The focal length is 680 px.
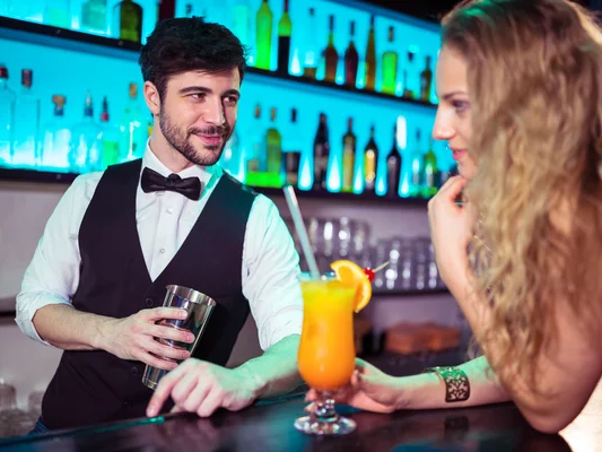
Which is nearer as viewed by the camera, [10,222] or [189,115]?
[189,115]

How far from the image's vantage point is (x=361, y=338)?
3.25 m

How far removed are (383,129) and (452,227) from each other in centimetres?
242

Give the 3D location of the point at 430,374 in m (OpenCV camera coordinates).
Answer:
(0.24, 0.28, 1.26)

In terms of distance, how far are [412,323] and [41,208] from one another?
204cm

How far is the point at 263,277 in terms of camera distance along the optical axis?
1.91m

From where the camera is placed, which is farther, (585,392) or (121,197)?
(121,197)

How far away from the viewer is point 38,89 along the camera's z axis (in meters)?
2.45

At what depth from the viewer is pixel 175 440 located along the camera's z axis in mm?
994

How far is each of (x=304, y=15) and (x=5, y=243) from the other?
165 centimetres

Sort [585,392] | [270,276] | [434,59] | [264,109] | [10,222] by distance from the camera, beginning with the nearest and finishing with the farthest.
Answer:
[585,392], [270,276], [10,222], [264,109], [434,59]

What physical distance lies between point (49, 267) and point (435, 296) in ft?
7.90

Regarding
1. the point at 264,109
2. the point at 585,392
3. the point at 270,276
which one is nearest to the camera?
the point at 585,392

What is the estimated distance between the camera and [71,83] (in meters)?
2.53

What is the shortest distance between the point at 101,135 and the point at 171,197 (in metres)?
0.61

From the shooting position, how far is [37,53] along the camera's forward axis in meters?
2.46

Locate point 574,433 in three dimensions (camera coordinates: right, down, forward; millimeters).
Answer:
(449, 341, 1116)

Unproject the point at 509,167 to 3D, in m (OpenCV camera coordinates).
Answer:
(0.34, -0.09, 1.10)

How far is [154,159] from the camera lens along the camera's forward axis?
79.3 inches

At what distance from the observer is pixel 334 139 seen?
11.0ft

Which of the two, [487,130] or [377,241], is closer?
[487,130]

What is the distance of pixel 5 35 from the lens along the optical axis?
2.18 m

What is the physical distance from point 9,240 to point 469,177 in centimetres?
177
